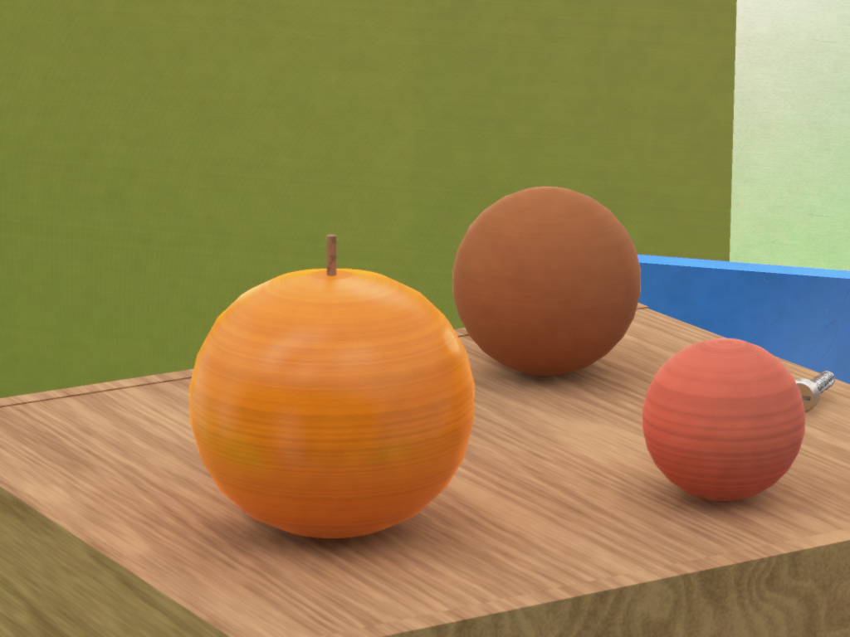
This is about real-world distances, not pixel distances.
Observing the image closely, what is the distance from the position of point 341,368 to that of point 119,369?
14.085ft

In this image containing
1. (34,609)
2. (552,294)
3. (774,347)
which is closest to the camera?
(34,609)

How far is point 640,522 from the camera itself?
804mm

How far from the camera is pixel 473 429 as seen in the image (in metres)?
0.886

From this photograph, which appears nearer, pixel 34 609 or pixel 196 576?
pixel 196 576

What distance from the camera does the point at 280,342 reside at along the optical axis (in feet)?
2.500

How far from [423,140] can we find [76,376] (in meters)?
0.731

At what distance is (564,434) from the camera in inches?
34.69

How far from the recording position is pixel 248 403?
30.00 inches

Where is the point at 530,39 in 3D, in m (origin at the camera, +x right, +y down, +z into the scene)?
(0.157, -0.419, 4.669)

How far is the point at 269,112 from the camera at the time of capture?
4.832 metres

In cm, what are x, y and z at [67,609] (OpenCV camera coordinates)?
(-9.2, 7.5, 80.4)

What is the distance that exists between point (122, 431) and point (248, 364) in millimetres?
128

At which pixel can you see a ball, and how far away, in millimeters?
(723,420), 798 millimeters

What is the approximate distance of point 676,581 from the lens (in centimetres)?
76.4

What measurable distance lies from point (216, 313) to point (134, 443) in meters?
4.081

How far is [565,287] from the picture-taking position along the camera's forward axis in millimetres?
909

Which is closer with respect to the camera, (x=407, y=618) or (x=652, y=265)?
(x=407, y=618)
